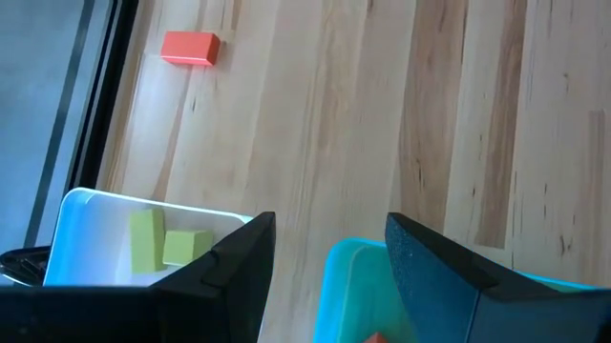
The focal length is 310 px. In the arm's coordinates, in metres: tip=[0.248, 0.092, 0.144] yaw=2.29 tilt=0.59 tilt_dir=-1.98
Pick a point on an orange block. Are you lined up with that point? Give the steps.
Orange block: pixel (189, 48)
Spot straight below the gripper: (373, 229)
Gap right in the image ≈ -0.179 m
Gap up in the image ≈ 0.187 m
Image right, in the arm's axes = (cos(yaw), sin(yaw)) = (cos(2.29), sin(2.29)) = (-0.659, 0.752)
Image up, in the arm's axes = (-sin(yaw), cos(yaw)) = (-0.752, -0.659)
Move = gap right · image right + gap up · image up = -0.179 · (-0.659, 0.752) + 0.187 · (-0.752, -0.659) = (-0.023, -0.258) m
New position = tip + move = (0.248, 0.092) + (-0.023, -0.258) = (0.225, -0.166) m
Length of the move = √((-0.023)² + (-0.258)²) = 0.259 m
Lined up (within 0.02 m)? 0.259 ≥ 0.02, so no
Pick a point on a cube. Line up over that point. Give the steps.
Cube: pixel (147, 232)
Spot straight below the gripper: (373, 229)
Gap right in the image ≈ -0.215 m
Gap up in the image ≈ -0.002 m
Image right, in the arm's axes = (cos(yaw), sin(yaw)) = (cos(2.29), sin(2.29)) = (-0.659, 0.752)
Image up, in the arm's axes = (-sin(yaw), cos(yaw)) = (-0.752, -0.659)
Move = gap right · image right + gap up · image up = -0.215 · (-0.659, 0.752) + (-0.002) · (-0.752, -0.659) = (0.143, -0.160) m
New position = tip + move = (0.248, 0.092) + (0.143, -0.160) = (0.391, -0.068) m
Length of the move = √(0.143² + (-0.160)²) = 0.215 m
Lined up before the move (within 0.02 m)? 0.215 ≥ 0.02, so no
